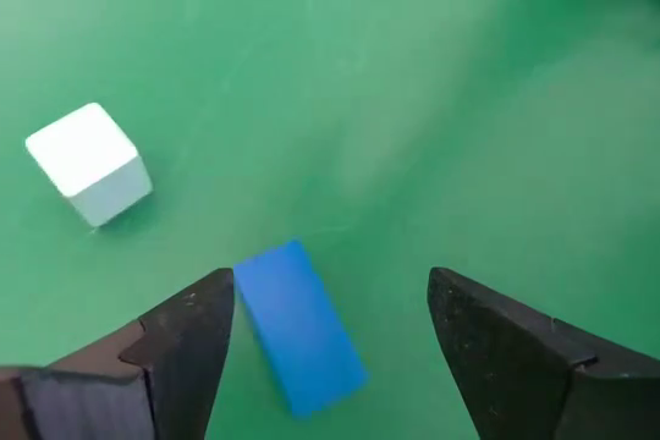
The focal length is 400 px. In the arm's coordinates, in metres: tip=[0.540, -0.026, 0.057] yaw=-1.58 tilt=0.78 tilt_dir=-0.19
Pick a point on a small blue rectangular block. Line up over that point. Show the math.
Small blue rectangular block: pixel (298, 324)
Where the gripper would land: (303, 320)
Offset right in the image ≈ -0.002 m
Offset up in the image ≈ -0.002 m
Image right, in the arm's axes = (cos(yaw), sin(yaw)) = (cos(-1.58), sin(-1.58)) = (-0.009, -1.000)
Image up, in the arm's axes = (-sin(yaw), cos(yaw)) = (1.000, -0.009)
Move = offset right × image right + offset up × image up = -0.002 × (-0.009, -1.000) + (-0.002) × (1.000, -0.009) = (-0.002, 0.002) m
New position = tip + move = (0.540, -0.026) + (-0.002, 0.002) = (0.538, -0.024) m
Distance to move = √((-0.002)² + 0.002²) = 0.003 m
Lined up before moving (within 0.02 m)? 0.003 < 0.02, so yes
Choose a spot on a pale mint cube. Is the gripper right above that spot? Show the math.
Pale mint cube: pixel (88, 164)
Where the gripper would land: (303, 320)
Offset right in the image ≈ -0.079 m
Offset up in the image ≈ 0.047 m
Image right, in the arm's axes = (cos(yaw), sin(yaw)) = (cos(-1.58), sin(-1.58)) = (-0.009, -1.000)
Image up, in the arm's axes = (-sin(yaw), cos(yaw)) = (1.000, -0.009)
Move = offset right × image right + offset up × image up = -0.079 × (-0.009, -1.000) + 0.047 × (1.000, -0.009) = (0.048, 0.079) m
New position = tip + move = (0.540, -0.026) + (0.048, 0.079) = (0.588, 0.053) m
Distance to move = √(0.048² + 0.079²) = 0.092 m
Lined up (within 0.02 m)? 0.092 ≥ 0.02, so no
